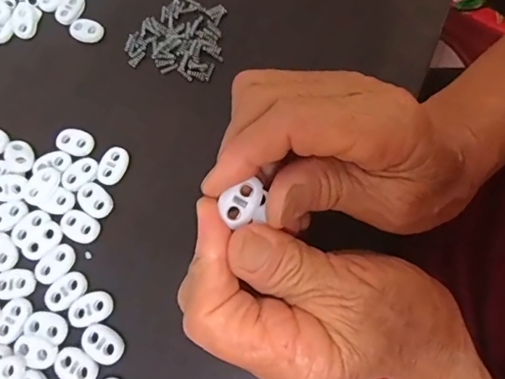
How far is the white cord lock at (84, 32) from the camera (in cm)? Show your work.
Edge pixels: (69, 31), (104, 31)
Actual span ≈ 2.4 cm
Span in pixels = 104 - 69 = 35 px
Focal length ≈ 470 px
Depth = focal length * actual span / span in pixels = 470 * 2.4 / 35 = 32.2 cm
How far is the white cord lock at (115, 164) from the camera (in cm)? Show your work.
Edge pixels: (122, 148), (103, 184)
Actual span ≈ 2.4 cm
Span in pixels = sqrt((122 - 103)^2 + (184 - 148)^2) = 41 px
Depth = focal length * actual span / span in pixels = 470 * 2.4 / 41 = 27.5 cm
